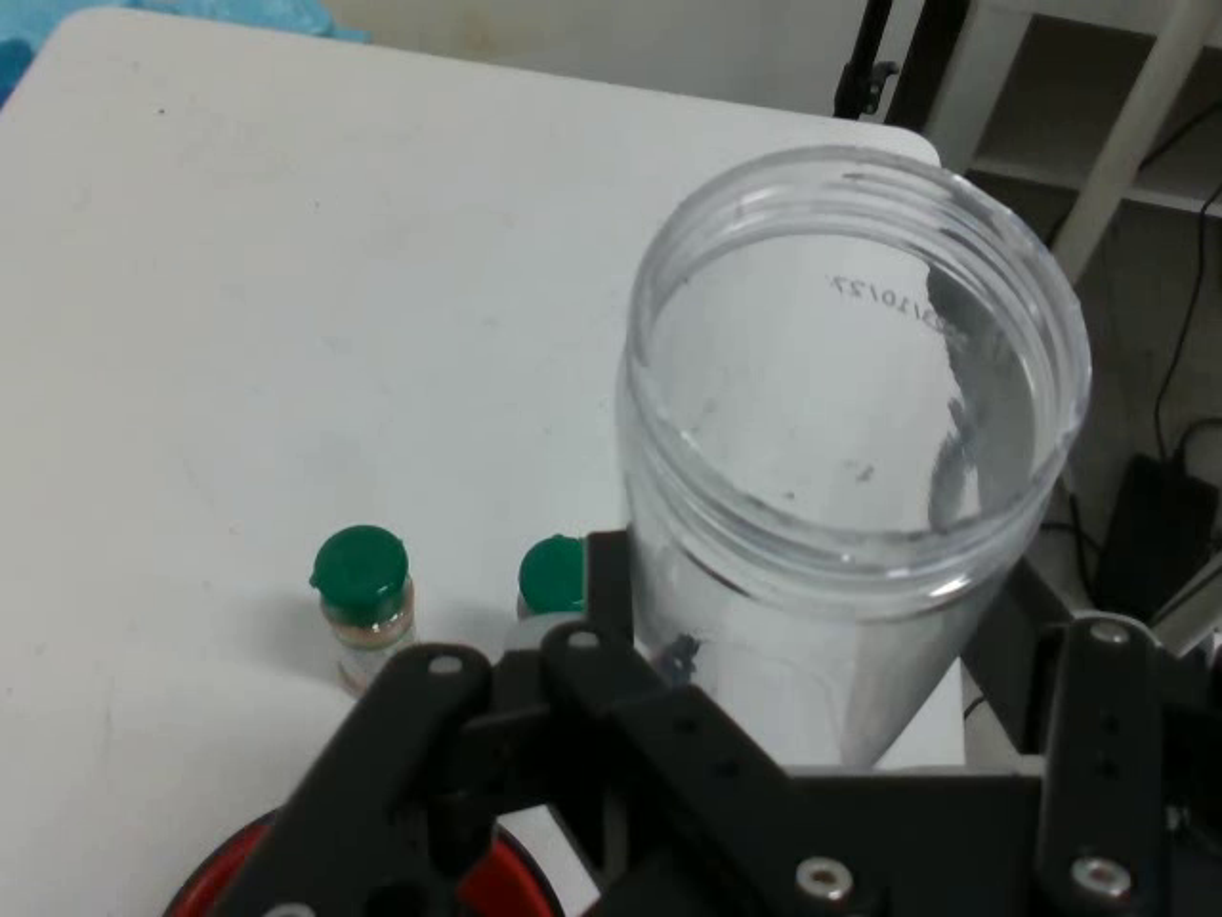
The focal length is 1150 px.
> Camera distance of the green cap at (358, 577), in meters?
The camera is 0.452 m from the green cap at (358, 577).
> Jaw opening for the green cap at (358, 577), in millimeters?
36 mm, roughly.
